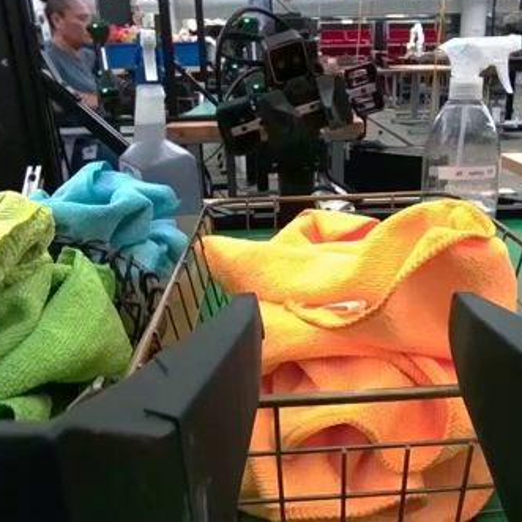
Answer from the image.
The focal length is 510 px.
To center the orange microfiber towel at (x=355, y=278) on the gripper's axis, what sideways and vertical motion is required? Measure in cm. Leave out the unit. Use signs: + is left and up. [-1.9, -7.5]
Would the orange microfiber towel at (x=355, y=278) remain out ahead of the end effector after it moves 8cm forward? yep
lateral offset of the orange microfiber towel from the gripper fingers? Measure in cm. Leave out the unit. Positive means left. -1.9
